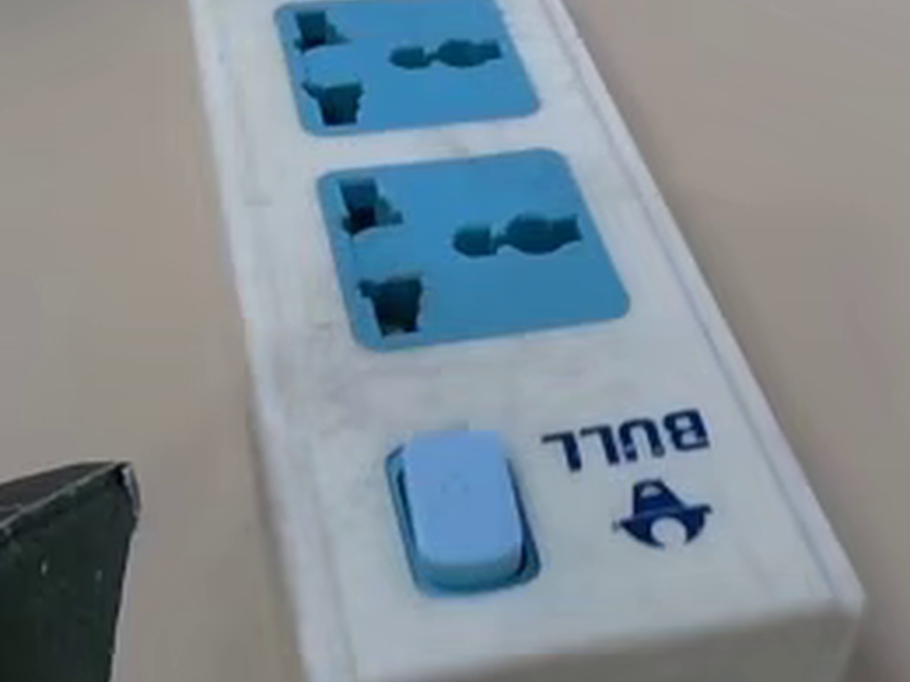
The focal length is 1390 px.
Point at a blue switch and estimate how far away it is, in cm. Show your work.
Pixel: (456, 498)
Endpoints: (404, 524), (516, 497)
Size in the image = √((516 - 404)² + (524 - 497)²) = 115 px
Physical size ≈ 1.1 cm
Distance = focal length · physical size / size in the image = 1390 · 1.1 / 115 = 13.3 cm
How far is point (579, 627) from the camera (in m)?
0.128
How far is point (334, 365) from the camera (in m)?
0.147
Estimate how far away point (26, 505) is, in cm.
8.3
